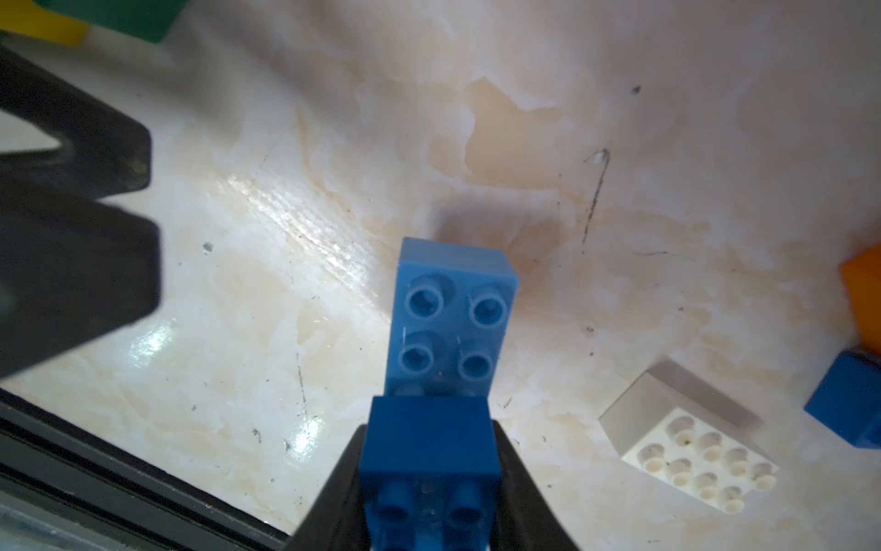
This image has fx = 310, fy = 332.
Prompt: how much further forward from fingertips to the blue brick at (457, 283)
[centimetres]
Response: 0.7 cm

Prompt: The blue brick at (457, 283) relative to the end effector axis, up/down, as seen from the wrist camera?
Options: 4.9 cm up | 4.9 cm down
Response: 4.9 cm up

Prompt: how far left or right do the fingers have to go to be in line with the blue brick at (457, 283)
[centimetres]
Response: 0.6 cm to the right

